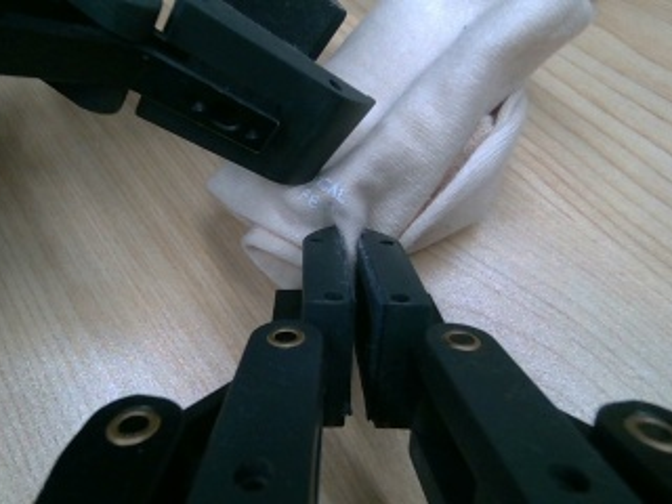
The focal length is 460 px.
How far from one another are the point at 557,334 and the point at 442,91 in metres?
0.061

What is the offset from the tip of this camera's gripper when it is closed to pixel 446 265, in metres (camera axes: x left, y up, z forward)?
(-0.025, 0.003, 0.004)

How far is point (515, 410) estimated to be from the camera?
0.053 metres

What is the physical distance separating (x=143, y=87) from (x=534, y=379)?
0.096 metres

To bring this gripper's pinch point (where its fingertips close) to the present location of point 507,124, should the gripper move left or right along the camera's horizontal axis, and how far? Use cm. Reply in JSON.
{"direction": "right", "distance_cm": 3.2}

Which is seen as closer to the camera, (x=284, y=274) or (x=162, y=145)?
(x=284, y=274)

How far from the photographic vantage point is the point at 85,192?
0.131 m

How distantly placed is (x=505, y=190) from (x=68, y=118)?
138mm

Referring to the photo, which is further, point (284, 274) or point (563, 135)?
point (563, 135)

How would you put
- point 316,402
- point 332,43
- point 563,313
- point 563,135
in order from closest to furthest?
point 316,402 < point 563,313 < point 563,135 < point 332,43

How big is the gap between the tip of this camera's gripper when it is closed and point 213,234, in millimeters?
39

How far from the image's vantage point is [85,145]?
0.458ft

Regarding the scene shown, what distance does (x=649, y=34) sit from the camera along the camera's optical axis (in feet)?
0.505

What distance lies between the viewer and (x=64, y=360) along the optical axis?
10.7cm

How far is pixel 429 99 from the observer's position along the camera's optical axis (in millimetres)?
95

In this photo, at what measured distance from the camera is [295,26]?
0.123 metres

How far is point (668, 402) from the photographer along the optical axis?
10.0 cm

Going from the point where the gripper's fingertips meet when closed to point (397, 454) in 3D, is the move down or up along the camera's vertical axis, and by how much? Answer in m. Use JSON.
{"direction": "down", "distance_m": 0.036}

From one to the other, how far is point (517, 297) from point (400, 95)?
55mm

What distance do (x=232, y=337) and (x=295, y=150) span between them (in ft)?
0.171

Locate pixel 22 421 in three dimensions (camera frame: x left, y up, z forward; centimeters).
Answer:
(7.2, -3.9, 10.1)

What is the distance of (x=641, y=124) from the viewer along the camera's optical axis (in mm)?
136

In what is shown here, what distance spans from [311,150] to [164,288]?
6.1cm

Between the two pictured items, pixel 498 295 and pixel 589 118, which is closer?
pixel 498 295

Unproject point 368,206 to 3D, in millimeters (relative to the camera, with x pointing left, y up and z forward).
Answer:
(-6, 9, 94)

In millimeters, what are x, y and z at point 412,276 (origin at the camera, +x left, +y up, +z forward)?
(-13, -4, 79)

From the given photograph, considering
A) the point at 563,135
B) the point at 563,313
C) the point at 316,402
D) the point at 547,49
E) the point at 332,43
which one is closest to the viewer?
the point at 316,402
